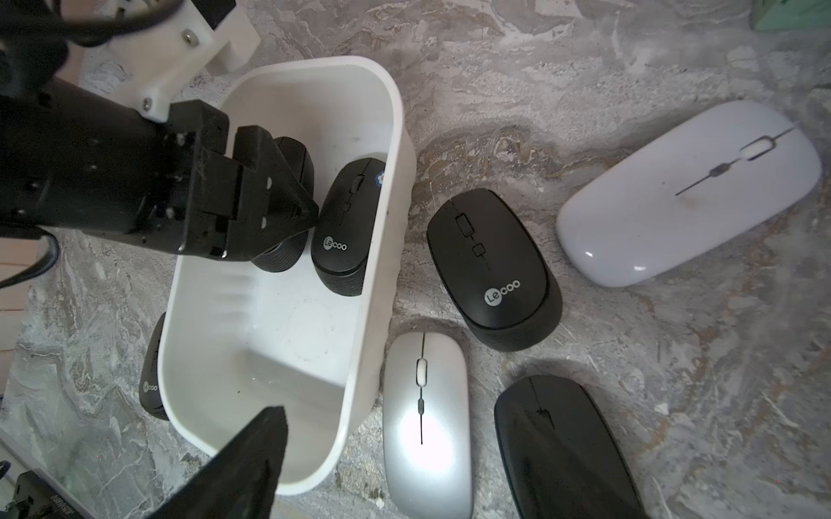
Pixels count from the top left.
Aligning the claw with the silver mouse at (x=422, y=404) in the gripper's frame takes 14mm to the right and 69mm down.
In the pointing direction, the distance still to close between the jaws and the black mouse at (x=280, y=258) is 141mm.
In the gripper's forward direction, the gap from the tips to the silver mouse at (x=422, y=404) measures 60mm.
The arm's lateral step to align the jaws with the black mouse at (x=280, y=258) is 95mm to the left.
